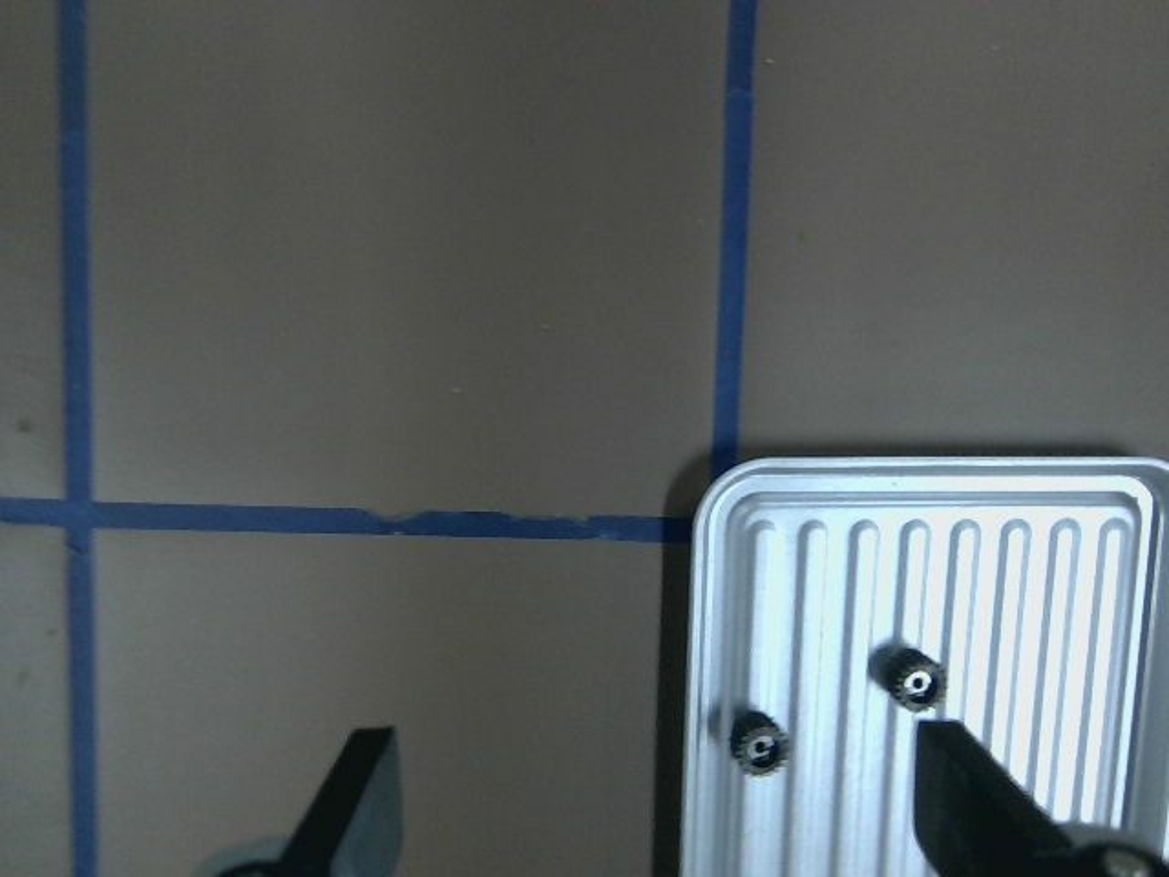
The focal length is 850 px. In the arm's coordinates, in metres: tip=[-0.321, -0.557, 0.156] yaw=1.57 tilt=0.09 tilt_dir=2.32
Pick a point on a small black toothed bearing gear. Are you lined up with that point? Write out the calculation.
Small black toothed bearing gear: at (760, 748)
Where the gripper would land: (593, 566)
Gap right in the picture ≈ 0.063 m
Gap up in the picture ≈ -0.072 m
Picture right, in the arm's axes = (cos(yaw), sin(yaw)) = (cos(1.57), sin(1.57)) = (0.001, 1.000)
Picture up, in the arm's axes = (-sin(yaw), cos(yaw)) = (-1.000, 0.001)
Move = gap right × picture right + gap up × picture up = 0.063 × (0.001, 1.000) + (-0.072) × (-1.000, 0.001) = (0.072, 0.063) m
Target = tip + move = (-0.321, -0.557) + (0.072, 0.063) = (-0.249, -0.494) m
Length of the move = √(0.072² + 0.063²) = 0.096 m
Lined up (within 0.02 m)? 0.096 ≥ 0.02, so no
